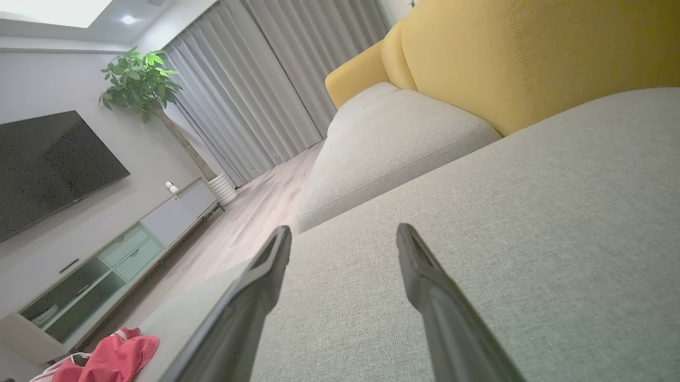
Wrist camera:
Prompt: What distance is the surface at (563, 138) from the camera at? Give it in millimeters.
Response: 324 mm from the camera.

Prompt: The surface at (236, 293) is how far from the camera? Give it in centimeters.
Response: The depth is 7.7 cm.

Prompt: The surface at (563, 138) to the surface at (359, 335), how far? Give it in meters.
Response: Looks like 0.347 m.

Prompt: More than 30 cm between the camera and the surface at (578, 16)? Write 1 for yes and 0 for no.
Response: 1

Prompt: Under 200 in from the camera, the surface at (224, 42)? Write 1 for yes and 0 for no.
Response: 1

